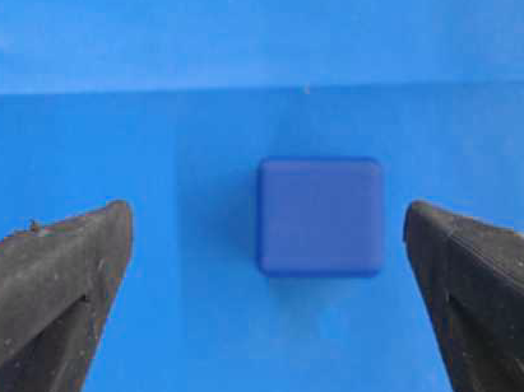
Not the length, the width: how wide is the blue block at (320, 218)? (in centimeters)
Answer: Roughly 4.0 centimeters.
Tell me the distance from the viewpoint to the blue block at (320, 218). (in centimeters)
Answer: I'd say 26.0 centimeters.
